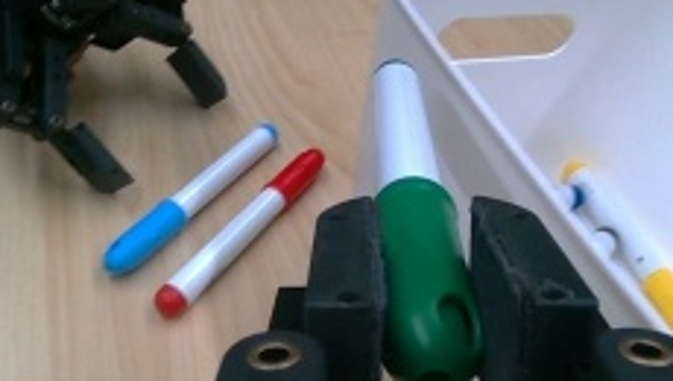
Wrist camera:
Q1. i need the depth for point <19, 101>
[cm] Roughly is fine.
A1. It's 31 centimetres away.

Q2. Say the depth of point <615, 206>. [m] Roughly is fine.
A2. Roughly 0.36 metres from the viewpoint.

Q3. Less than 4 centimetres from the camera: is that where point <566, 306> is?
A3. nope

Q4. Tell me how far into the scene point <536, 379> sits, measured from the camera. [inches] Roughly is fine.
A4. Roughly 3 inches from the viewpoint.

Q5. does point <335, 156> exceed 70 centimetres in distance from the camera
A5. nope

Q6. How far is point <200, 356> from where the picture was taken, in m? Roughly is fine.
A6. 0.28 metres, roughly.

